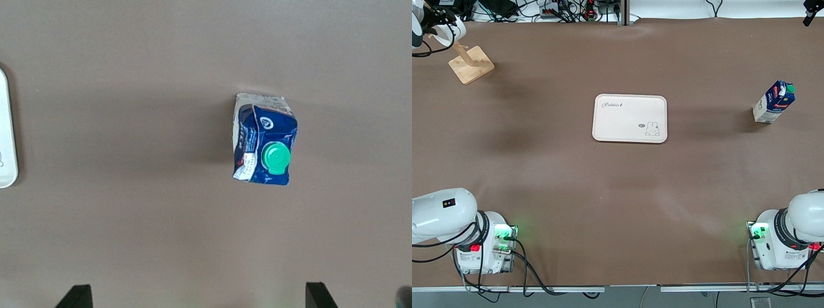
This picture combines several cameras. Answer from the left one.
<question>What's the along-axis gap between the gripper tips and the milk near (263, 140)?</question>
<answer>around 24.0 centimetres</answer>
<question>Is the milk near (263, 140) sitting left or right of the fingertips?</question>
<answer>right</answer>
